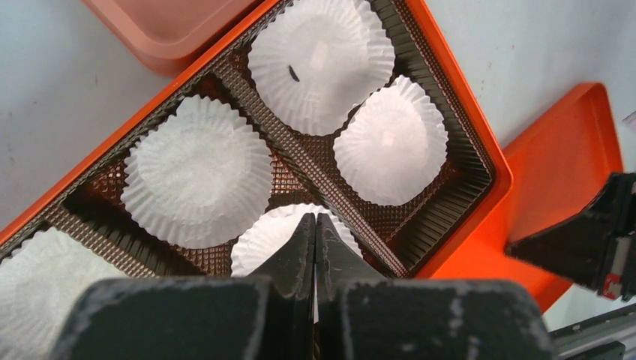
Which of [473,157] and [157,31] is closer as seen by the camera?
[157,31]

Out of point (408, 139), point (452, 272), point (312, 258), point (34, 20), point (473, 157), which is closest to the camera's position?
point (312, 258)

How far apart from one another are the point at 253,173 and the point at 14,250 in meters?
0.141

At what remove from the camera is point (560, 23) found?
29.5 cm

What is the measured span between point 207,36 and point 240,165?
79 mm

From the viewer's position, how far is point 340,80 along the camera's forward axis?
9.03 inches

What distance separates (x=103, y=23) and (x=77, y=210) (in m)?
0.103

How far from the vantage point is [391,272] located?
0.238 meters

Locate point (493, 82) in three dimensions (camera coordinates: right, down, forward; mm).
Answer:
(154, -87, 282)

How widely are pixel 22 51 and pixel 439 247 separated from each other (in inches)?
11.17

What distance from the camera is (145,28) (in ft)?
0.596

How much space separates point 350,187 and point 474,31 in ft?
0.545

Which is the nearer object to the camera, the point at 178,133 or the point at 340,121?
the point at 178,133

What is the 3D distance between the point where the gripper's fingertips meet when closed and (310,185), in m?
0.066

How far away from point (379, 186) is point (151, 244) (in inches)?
6.45

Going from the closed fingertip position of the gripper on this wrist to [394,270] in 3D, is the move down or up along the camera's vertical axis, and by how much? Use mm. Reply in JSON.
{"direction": "down", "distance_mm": 48}

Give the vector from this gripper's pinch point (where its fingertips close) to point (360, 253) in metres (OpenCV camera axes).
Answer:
(0.031, 0.033, 0.080)

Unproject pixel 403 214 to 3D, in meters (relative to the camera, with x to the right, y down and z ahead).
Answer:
(0.071, 0.028, 0.270)

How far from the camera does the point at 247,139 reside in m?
0.202

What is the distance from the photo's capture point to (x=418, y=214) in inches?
10.63

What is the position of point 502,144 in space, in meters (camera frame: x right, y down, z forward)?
(0.172, -0.035, 0.302)

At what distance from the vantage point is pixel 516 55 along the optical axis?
0.933ft

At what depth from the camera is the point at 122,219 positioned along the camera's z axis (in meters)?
0.190

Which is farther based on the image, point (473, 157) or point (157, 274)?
point (473, 157)

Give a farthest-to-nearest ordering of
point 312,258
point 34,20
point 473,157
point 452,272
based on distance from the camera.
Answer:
point 452,272 > point 473,157 > point 34,20 > point 312,258

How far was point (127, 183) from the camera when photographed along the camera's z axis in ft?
0.606

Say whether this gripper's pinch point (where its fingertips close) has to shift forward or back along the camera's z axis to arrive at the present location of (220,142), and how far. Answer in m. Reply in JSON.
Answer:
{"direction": "forward", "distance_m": 0.048}
